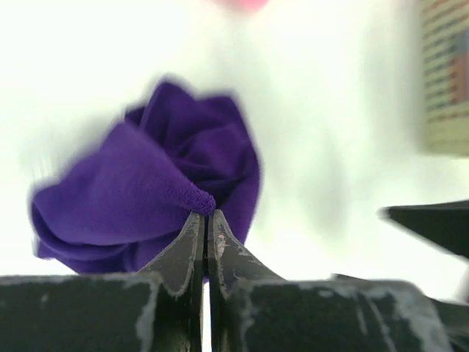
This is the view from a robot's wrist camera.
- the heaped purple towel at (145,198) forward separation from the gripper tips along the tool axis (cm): 3.1
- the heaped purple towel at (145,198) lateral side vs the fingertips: left
